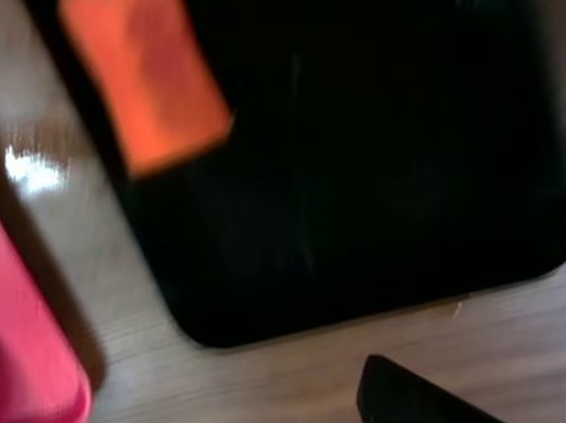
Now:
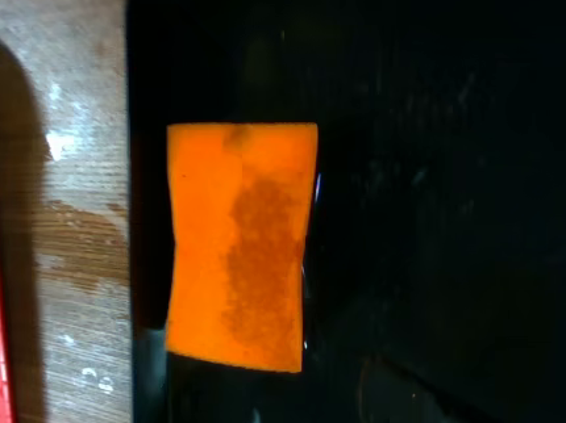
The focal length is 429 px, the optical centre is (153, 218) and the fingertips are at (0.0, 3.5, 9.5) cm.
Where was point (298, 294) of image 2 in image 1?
[199, 68]
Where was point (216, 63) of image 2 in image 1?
out of view
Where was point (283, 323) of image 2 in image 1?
[200, 93]
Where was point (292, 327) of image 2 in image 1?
[207, 93]
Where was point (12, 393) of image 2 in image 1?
[47, 306]
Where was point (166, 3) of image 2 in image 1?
out of view
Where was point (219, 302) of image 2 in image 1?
[151, 107]
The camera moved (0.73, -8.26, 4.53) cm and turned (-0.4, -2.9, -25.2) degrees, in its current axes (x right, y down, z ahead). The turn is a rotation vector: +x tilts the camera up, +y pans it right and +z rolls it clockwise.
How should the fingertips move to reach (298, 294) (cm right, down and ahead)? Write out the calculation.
Same point in image 1: (199, 68)
Lens distortion: small
With the camera's turn undone = (199, 68) rotated by (0.4, 2.9, 25.2) degrees = (282, 102)
Shift in y = 102 - 294 = -192 px
Pixels from centre = 102 - 218 = -116 px
Depth = (focal length * move down - pixels from centre * move ahead) / shift = (429 * (-8.26) - (-116) * 4.53) / (-192) = (-3543.54 - (-525.48)) / (-192) = -3018.06 / (-192) = 15.7 cm
Right of the camera = (x - centre x) * depth / focal length = (298 - 153) * 15.7 / 429 = 5.3 cm
Down from the camera = (y - centre y) * depth / focal length = (294 - 218) * 15.7 / 429 = 2.8 cm
From the fingertips = (right, down, depth) - fingertips = (5.3, 2.8, 15.7) - (0.0, 3.5, 9.5) = (5.3, -0.7, 6.2) cm
If I closed now, would that point be between the fingertips? no
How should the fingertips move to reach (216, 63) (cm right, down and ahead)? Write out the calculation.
Same point in image 1: out of view, so can't triangulate
Depth: about 17.8 cm
Right of the camera = (x - centre x) * depth / focal length = (216 - 153) * 17.8 / 429 = 2.6 cm
Down from the camera = (y - centre y) * depth / focal length = (63 - 218) * 17.8 / 429 = -6.4 cm
From the fingertips = (right, down, depth) - fingertips = (2.6, -6.4, 17.8) - (0.0, 3.5, 9.5) = (2.6, -9.9, 8.3) cm
If I closed now, would that point be between the fingertips? no
